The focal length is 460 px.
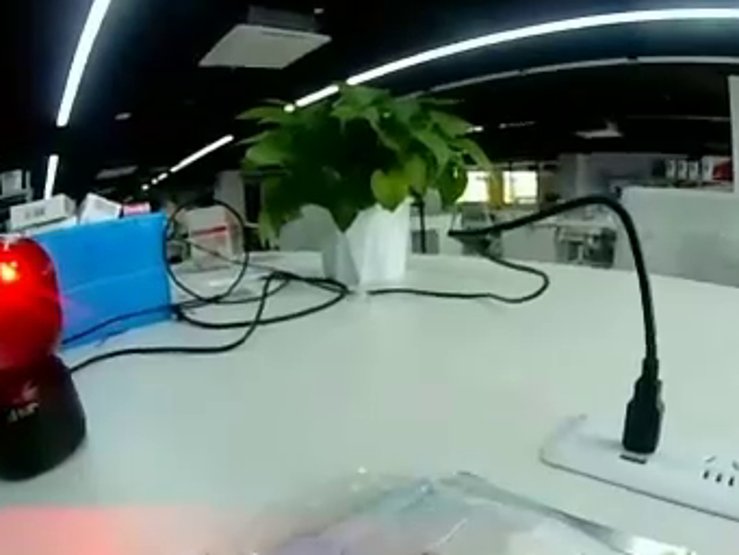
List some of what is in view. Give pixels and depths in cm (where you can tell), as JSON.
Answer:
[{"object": "bent cable", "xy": [649, 347]}, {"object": "blue box", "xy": [115, 269], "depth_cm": 53.6}, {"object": "leafy green potted plant", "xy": [358, 172], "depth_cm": 61.8}]

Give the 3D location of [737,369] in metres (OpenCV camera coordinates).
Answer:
(0.263, 0.056, 0.249)

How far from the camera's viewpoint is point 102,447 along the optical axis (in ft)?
0.781

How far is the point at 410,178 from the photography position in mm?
608

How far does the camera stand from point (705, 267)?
2.108 ft

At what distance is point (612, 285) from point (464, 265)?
28.6 cm

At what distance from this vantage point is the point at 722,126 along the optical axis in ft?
13.150

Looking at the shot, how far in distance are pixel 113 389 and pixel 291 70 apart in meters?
4.886

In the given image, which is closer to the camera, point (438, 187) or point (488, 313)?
point (488, 313)

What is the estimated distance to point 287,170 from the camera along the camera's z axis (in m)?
0.625

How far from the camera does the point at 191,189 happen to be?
6.240m

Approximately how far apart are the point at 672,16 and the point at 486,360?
3.819 metres

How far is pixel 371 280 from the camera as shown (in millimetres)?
697

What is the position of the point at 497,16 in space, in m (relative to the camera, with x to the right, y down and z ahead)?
(0.979, -2.329, 3.445)

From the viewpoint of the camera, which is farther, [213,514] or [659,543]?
[213,514]

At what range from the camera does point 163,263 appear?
58.8 centimetres

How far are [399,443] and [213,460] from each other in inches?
3.90

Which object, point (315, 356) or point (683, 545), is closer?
point (683, 545)
